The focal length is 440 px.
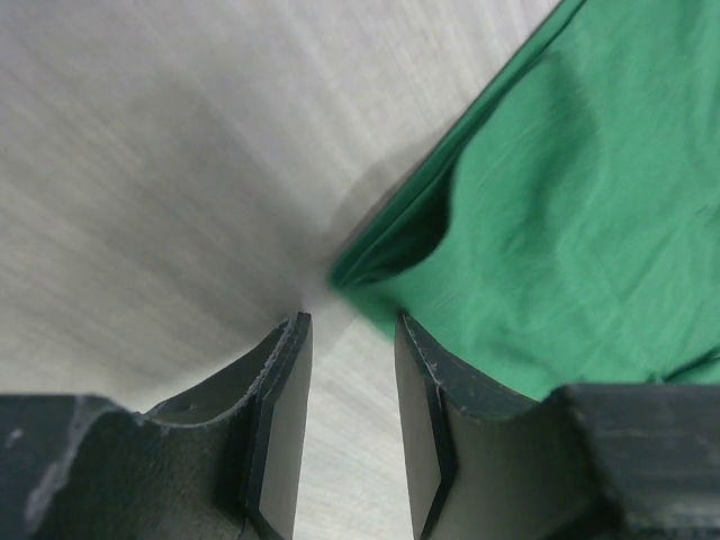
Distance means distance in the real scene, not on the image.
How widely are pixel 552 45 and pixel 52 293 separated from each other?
188mm

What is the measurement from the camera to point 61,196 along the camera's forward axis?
0.326ft

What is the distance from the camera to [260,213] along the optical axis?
12.9 cm

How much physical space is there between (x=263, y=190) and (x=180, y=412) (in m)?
0.072

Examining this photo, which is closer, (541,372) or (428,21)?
(428,21)

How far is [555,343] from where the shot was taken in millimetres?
261

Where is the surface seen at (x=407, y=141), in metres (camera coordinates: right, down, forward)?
(0.016, -0.045, 0.151)

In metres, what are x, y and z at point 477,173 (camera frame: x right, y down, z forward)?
(0.044, -0.038, 0.168)

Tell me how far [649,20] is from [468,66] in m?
0.114

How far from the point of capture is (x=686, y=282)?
0.373 metres

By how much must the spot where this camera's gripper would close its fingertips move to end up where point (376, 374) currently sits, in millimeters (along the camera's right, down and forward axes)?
(10, 24, 36)

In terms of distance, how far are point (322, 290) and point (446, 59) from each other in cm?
8.9

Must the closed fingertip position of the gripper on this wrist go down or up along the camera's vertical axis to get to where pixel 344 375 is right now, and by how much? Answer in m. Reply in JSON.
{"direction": "down", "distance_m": 0.022}

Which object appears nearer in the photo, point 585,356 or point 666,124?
point 666,124

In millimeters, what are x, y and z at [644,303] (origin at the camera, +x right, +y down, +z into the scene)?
(215, 23, 332)

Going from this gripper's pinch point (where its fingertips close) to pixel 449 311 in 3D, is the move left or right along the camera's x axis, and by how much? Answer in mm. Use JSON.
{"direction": "right", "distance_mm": 39}

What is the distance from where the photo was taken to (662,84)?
0.226 m

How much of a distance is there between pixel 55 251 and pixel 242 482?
0.075m

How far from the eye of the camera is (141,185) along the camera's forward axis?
10.8 centimetres

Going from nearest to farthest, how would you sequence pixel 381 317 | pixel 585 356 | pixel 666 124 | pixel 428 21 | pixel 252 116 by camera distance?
pixel 252 116 → pixel 428 21 → pixel 381 317 → pixel 666 124 → pixel 585 356

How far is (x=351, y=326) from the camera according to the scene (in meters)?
0.167

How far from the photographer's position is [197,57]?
10.5 cm

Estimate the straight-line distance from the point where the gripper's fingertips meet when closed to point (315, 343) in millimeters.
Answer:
18

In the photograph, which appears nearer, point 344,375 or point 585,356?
point 344,375

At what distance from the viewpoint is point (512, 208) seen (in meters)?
0.186

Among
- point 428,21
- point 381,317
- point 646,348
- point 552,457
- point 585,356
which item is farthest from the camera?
point 646,348

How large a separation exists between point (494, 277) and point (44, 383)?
16.7cm
